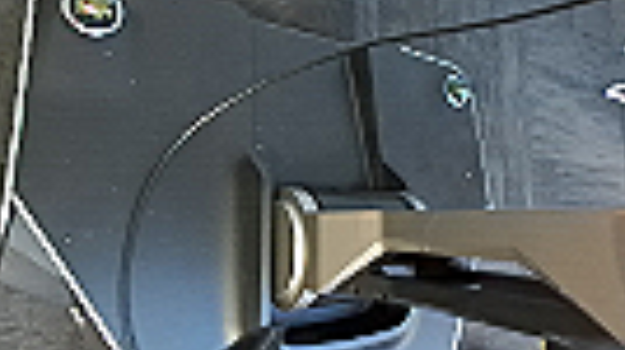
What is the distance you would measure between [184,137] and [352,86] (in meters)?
0.29

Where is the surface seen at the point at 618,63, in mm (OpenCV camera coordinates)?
(1235, -453, 1625)

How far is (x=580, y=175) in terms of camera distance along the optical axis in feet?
4.62

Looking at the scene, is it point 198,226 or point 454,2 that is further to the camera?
point 454,2

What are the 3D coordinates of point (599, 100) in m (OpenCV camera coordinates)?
(1.076, -0.280, 1.514)

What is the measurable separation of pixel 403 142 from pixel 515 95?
79.4 centimetres

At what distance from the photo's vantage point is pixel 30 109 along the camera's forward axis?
0.41 meters

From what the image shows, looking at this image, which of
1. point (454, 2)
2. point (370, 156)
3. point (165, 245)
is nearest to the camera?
point (165, 245)

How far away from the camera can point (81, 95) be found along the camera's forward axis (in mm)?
431

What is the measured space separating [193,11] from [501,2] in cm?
112.1

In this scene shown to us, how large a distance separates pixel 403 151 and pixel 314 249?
0.31 m

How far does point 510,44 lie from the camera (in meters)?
1.27

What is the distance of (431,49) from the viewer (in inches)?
43.03

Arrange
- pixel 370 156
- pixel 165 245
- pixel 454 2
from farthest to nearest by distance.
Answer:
pixel 454 2, pixel 370 156, pixel 165 245

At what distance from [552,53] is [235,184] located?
1.33m

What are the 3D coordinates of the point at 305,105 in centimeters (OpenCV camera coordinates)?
(-1.0, -10.5, 62.8)

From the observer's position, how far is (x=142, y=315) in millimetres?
426

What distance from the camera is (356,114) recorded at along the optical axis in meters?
0.65

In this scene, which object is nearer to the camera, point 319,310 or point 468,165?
point 319,310

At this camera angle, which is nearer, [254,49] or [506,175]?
[254,49]

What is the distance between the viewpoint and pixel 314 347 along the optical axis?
0.49m

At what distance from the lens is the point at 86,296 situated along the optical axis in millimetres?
405

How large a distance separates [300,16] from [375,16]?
0.698 ft
